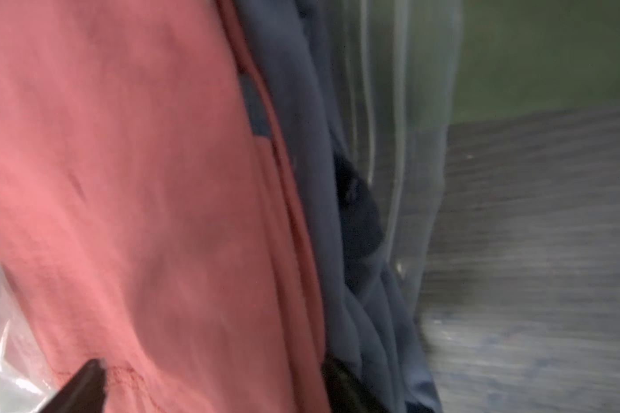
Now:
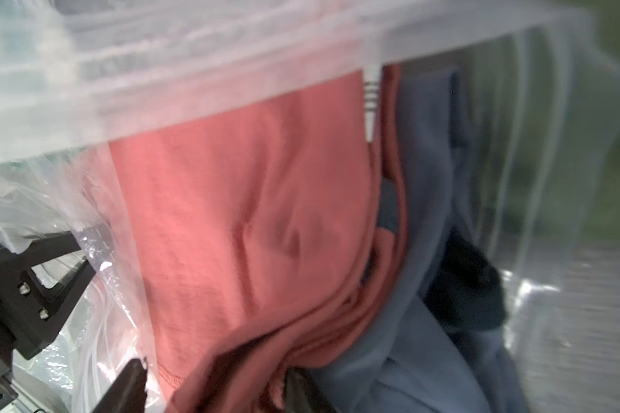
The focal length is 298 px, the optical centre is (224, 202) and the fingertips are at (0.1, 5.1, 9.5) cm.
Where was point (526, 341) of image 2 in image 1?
[415, 260]
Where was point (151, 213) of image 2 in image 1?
out of view
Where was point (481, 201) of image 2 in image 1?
[349, 94]
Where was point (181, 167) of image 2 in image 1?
out of view
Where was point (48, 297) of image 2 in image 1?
out of view
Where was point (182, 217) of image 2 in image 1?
[16, 182]
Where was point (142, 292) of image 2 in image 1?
[5, 282]
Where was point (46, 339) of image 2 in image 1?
out of view
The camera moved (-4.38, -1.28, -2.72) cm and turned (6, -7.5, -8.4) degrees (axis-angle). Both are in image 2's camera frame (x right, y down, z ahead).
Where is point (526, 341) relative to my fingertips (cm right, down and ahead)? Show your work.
Match in image 1: (415, 260)
Lens distortion: small
Without the rotation = (415, 260) rotated by (-6, 7.5, 8.4) degrees = (468, 335)
Parallax in x = 468 − 526 = -58 px
Pixels from centre = 468 − 224 = 244 px
Depth = (focal length × move right − pixels from centre × move ahead) / parallax = (298 × (-4.38) − 244 × (-2.72)) / (-58) = (-1305.24 − (-663.68)) / (-58) = -641.56 / (-58) = 11.1 cm
Right of the camera ≈ 11.3 cm
Down from the camera ≈ 4.9 cm
Offset = (right, down, depth) − fingertips = (11.3, 4.9, 11.1) − (0.1, 5.1, 9.5) = (11.2, -0.2, 1.6) cm
Between the fingers? no
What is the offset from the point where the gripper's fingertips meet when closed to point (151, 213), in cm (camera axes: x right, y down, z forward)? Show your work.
Match in image 1: out of view, so can't triangulate
Depth by eye ≈ 15.3 cm
Right of the camera = (x − centre x) × depth / focal length = (151 − 224) × 15.3 / 298 = -3.7 cm
Down from the camera = (y − centre y) × depth / focal length = (213 − 202) × 15.3 / 298 = 0.6 cm
Offset = (right, down, depth) − fingertips = (-3.7, 0.6, 15.3) − (0.1, 5.1, 9.5) = (-3.8, -4.5, 5.8) cm
Between the fingers? no
